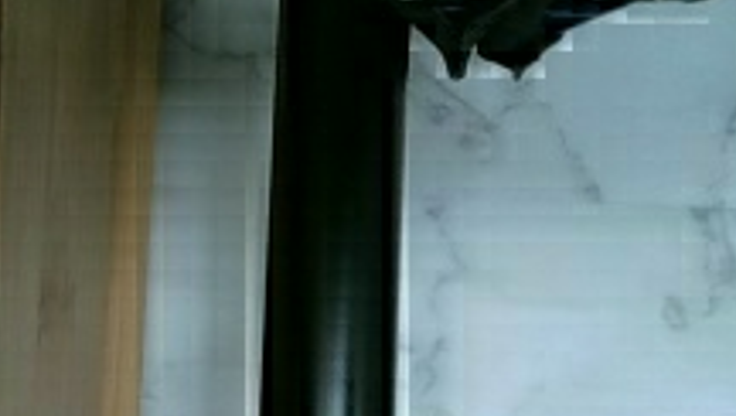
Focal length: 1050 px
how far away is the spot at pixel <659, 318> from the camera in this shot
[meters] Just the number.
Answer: 0.221
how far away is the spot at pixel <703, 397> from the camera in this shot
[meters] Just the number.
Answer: 0.220
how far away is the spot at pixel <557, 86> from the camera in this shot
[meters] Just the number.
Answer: 0.227
